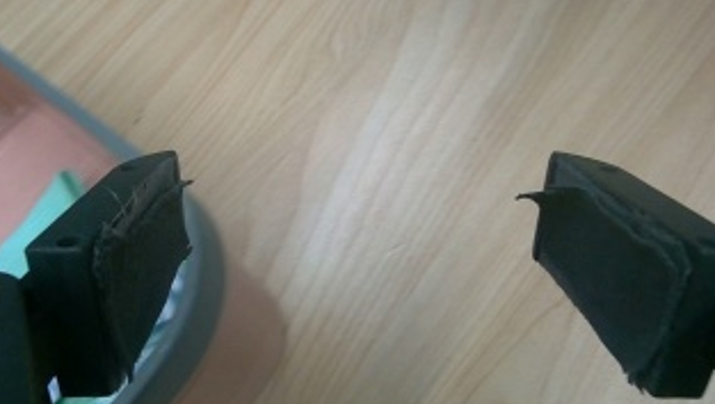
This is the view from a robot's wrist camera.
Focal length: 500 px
What's nearer the camera in this picture, the surface at (x=428, y=30) or the surface at (x=188, y=393)?
The surface at (x=188, y=393)
Roughly how far is the surface at (x=677, y=26) from the surface at (x=428, y=30) in the actual scene, in inches?
4.3 inches
The surface at (x=131, y=35) or the surface at (x=677, y=26), which one's closer?
The surface at (x=677, y=26)
Can you tell if the surface at (x=195, y=3) is more than 20 inches away from the camera?
No
